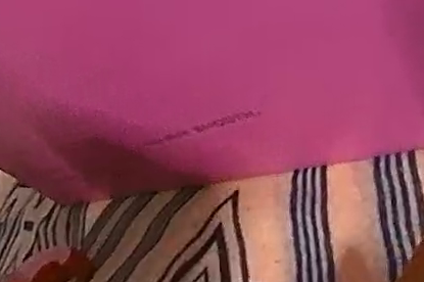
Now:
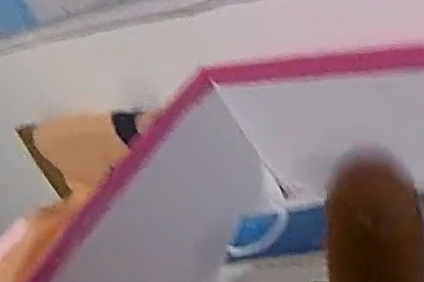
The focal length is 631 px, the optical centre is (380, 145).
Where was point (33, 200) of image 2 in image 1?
hidden
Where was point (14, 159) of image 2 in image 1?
out of view
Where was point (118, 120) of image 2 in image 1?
out of view
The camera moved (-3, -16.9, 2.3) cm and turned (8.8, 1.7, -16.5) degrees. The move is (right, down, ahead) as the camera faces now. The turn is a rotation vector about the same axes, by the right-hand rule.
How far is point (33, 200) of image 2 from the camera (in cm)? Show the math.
Match in image 1: hidden, so can't triangulate
Depth ≈ 83.1 cm
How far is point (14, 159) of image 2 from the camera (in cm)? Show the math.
Match in image 1: out of view, so can't triangulate
Depth ≈ 76.5 cm
